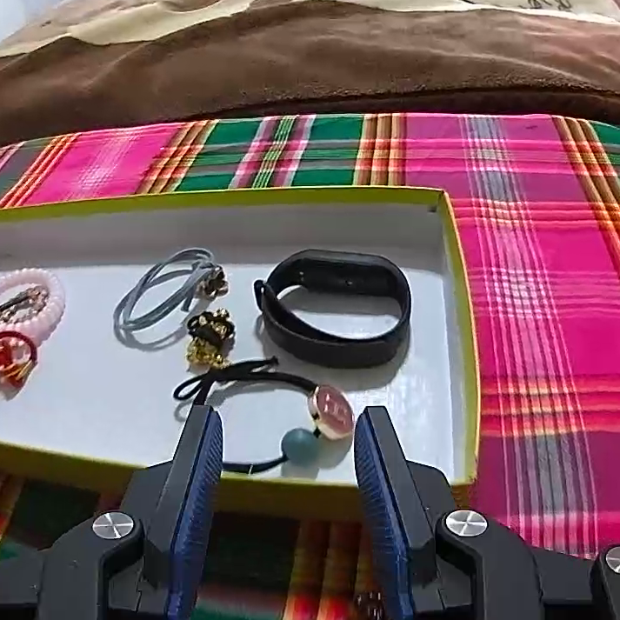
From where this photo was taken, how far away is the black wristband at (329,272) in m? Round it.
0.23

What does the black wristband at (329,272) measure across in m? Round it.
0.07

